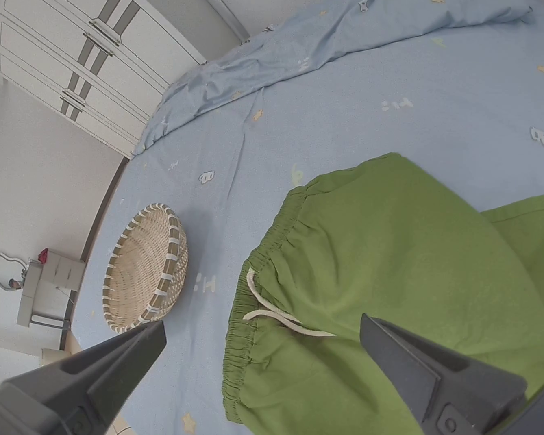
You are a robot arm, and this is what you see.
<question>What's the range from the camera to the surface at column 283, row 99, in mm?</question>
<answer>444 millimetres</answer>
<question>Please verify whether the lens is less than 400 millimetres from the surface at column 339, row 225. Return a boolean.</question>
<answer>True</answer>
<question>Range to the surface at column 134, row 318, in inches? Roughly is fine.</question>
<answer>14 inches</answer>
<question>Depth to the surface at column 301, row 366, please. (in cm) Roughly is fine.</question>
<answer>18 centimetres</answer>
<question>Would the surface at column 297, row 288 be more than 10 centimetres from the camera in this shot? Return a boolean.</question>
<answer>True</answer>
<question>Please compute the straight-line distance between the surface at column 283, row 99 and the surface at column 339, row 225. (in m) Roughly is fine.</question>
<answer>0.36 metres</answer>
